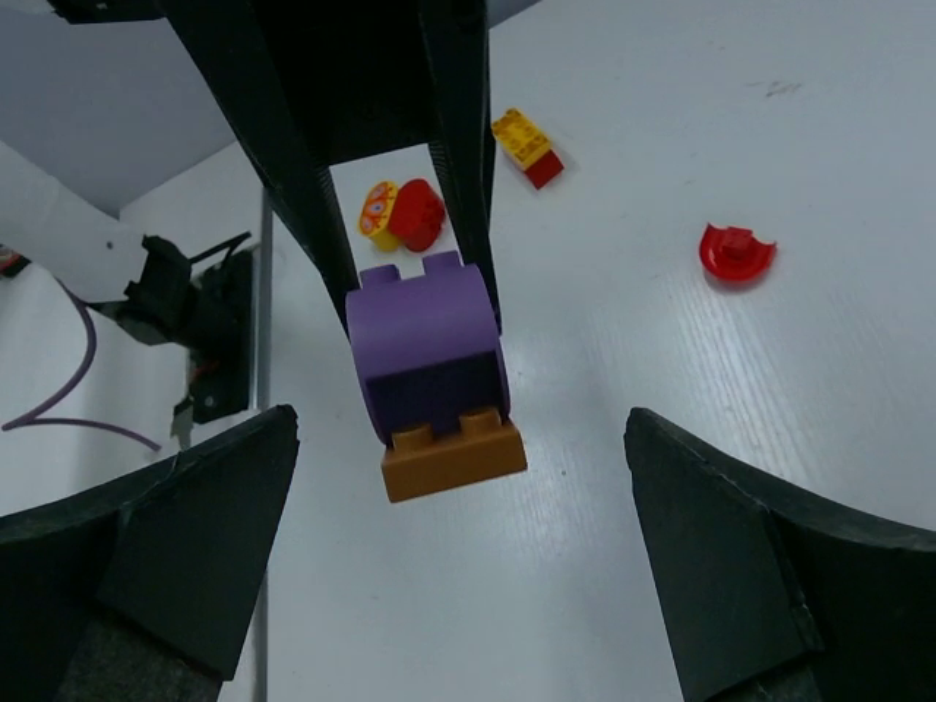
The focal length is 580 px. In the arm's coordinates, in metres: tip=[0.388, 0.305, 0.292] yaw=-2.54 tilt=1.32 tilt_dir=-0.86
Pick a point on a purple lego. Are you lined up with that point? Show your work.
Purple lego: at (424, 337)
Spot straight below the gripper: (459, 419)
Offset right in the picture: about 0.007 m, after correcting for the viewing angle (in raw pixels, the point is left of the landing spot)
Offset up in the picture: about 0.009 m
Picture right, in the arm's axes = (cos(yaw), sin(yaw)) = (cos(-2.54), sin(-2.54)) = (-0.824, -0.566)
Picture up, in the arm's axes = (-sin(yaw), cos(yaw)) = (0.566, -0.824)
Move = offset right * picture right + offset up * picture up = 0.007 * (-0.824, -0.566) + 0.009 * (0.566, -0.824) = (-0.001, -0.011) m
Goal = tip + move = (0.388, 0.305) + (-0.001, -0.011) = (0.387, 0.294) m
Distance to move = sqrt((-0.001)^2 + (-0.011)^2) = 0.011 m
Lined up (within 0.02 m)? 0.011 < 0.02, so yes
